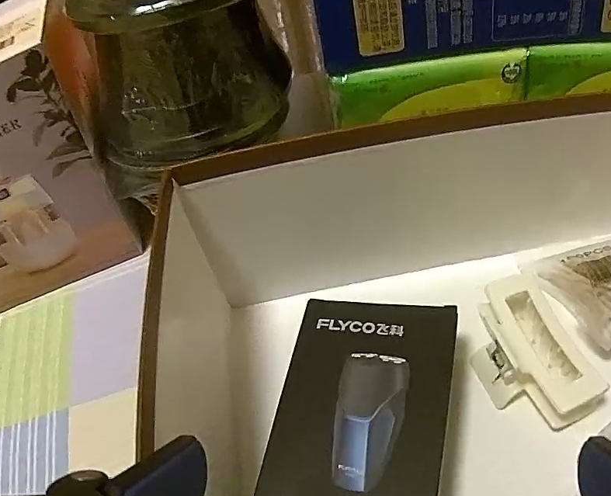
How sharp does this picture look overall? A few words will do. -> Slightly soft and grainy
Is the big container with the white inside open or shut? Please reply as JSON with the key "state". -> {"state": "open"}
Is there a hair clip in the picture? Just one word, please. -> Yes
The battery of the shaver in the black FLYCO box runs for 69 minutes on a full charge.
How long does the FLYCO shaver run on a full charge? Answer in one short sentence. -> It runs for 69 minutes on a full charge.
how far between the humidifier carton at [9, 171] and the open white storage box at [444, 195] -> 10.6 inches.
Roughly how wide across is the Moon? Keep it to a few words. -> About 3,475 kilometres
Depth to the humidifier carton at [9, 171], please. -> 13.2 inches.
